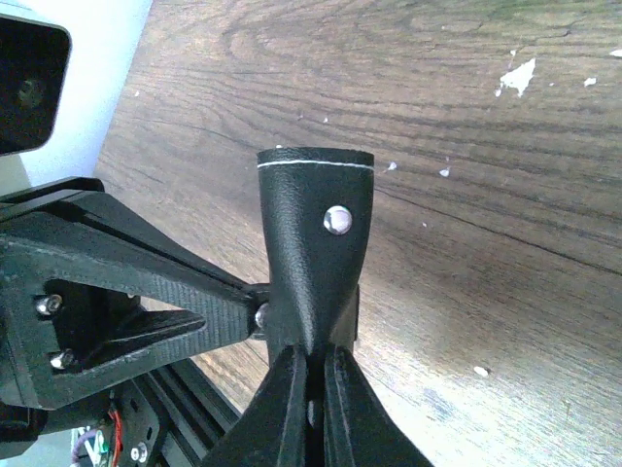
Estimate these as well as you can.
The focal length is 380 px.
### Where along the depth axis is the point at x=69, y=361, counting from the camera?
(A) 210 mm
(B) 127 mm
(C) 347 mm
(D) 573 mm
B

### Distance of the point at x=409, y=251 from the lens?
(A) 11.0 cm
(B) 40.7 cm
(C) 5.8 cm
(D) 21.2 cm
D

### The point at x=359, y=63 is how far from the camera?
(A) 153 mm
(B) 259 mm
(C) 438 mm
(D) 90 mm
B

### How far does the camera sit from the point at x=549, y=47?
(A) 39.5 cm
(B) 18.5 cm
B

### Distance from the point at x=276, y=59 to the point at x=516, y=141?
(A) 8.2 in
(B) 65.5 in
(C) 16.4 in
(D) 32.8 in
A

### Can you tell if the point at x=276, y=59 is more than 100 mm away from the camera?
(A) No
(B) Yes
B

